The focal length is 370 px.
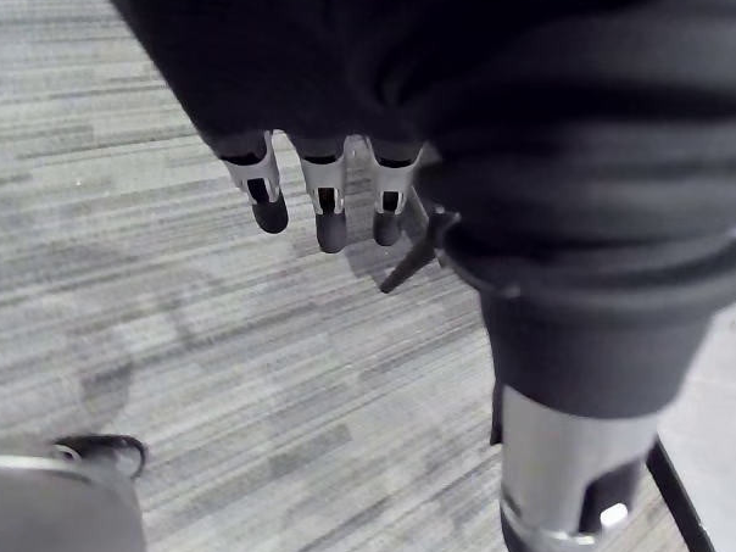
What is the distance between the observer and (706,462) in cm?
67.2

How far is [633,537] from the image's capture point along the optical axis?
2.100 feet

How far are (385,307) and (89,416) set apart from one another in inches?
15.93

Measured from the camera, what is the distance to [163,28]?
0.227 ft

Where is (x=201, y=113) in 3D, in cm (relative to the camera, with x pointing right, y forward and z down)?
(-3.9, 8.8, -3.7)

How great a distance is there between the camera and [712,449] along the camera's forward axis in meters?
0.654

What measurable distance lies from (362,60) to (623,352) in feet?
0.216

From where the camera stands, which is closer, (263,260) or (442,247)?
(442,247)

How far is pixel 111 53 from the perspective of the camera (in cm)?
55.4

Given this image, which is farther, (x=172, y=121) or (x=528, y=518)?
(x=172, y=121)

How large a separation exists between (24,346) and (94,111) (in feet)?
1.058

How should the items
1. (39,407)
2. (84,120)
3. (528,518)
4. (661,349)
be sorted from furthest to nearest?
1. (84,120)
2. (39,407)
3. (528,518)
4. (661,349)

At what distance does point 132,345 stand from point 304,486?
0.934 ft

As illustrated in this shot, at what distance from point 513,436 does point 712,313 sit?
47 mm

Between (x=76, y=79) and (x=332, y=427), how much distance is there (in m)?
0.601

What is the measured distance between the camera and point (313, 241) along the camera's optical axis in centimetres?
58.5

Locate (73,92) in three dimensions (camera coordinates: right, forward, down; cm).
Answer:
(-40.4, 52.1, -25.2)

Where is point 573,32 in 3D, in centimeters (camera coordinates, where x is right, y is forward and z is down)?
(2.3, 4.2, -2.8)

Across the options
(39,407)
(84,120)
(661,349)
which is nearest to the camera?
(661,349)

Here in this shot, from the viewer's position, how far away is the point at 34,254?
1.490 feet

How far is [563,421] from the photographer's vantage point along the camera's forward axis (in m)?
0.074

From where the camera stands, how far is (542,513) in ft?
0.289

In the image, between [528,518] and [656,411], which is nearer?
[656,411]
